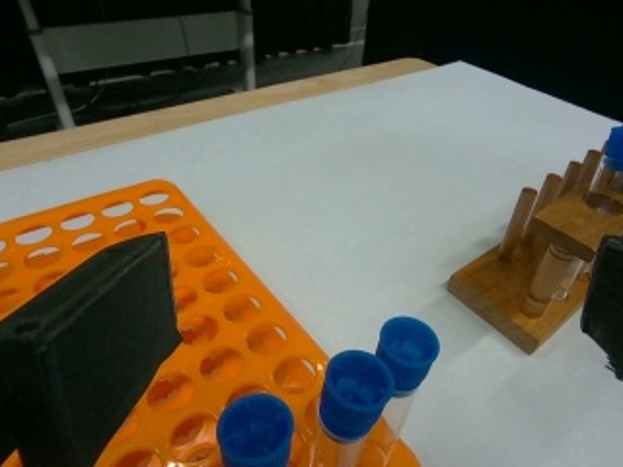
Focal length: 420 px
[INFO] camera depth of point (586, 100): 946 mm
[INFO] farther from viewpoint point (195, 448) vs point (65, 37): point (65, 37)
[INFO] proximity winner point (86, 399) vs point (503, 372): point (86, 399)
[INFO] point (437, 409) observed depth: 221 mm
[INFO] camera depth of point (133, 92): 2046 mm
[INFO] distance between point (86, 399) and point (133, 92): 2247 mm
